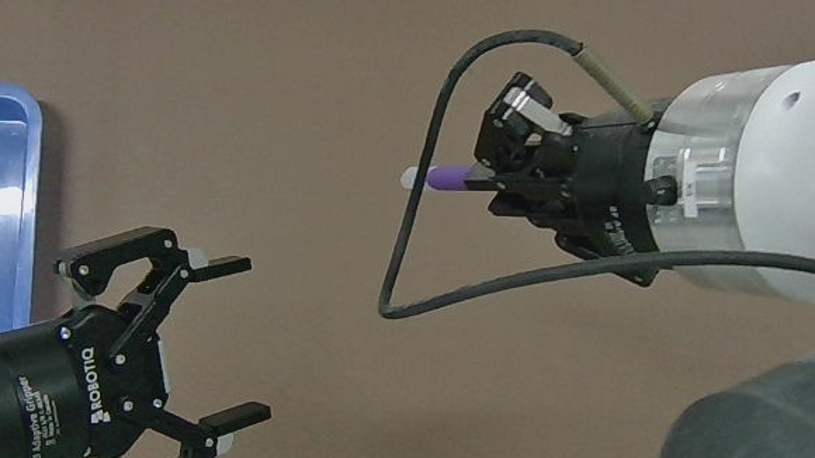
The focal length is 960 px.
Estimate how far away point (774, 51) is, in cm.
92.2
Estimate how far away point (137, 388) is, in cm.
52.4
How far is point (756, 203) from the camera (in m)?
0.33
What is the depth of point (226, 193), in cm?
88.9
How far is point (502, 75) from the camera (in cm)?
91.0
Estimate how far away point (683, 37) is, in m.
0.92
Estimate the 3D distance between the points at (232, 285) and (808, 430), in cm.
68.9
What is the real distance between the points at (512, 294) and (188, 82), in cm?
36.1
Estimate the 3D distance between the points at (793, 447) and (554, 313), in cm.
62.1
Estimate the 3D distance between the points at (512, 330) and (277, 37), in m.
0.36
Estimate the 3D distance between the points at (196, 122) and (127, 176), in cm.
8.0
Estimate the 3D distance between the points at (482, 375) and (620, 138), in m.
0.49
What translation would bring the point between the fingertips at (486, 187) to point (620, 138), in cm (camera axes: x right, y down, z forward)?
5.3, -1.1, -15.1
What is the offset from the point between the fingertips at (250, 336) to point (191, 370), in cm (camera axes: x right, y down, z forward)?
-11.5, 5.5, 27.4
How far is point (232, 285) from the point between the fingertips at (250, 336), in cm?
30.4
